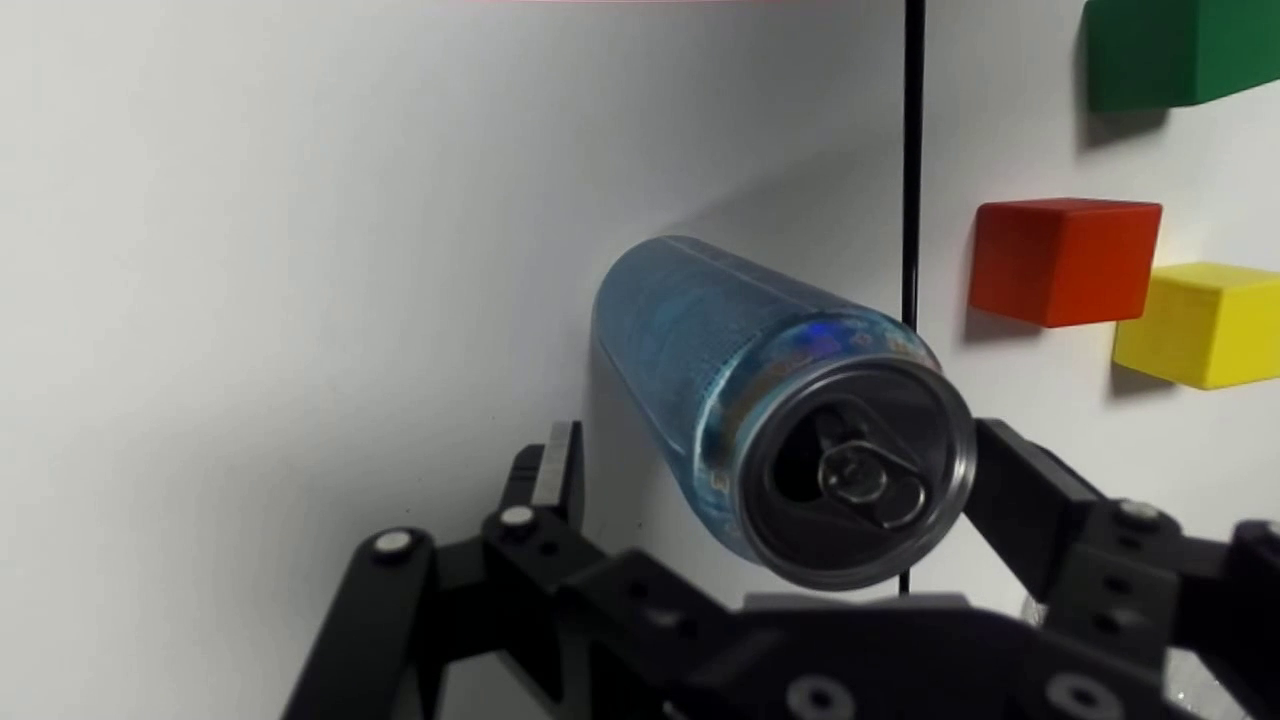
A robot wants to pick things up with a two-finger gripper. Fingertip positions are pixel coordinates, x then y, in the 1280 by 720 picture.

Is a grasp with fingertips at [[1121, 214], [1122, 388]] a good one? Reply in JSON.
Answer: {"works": false, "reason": "finger_hits_object"}

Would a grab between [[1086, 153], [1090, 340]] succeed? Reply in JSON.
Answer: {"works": true}

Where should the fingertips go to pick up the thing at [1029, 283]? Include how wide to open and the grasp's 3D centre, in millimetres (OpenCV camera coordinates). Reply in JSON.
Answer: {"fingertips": [[1040, 171], [1040, 338]], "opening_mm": 78, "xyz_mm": [186, -46, 310]}

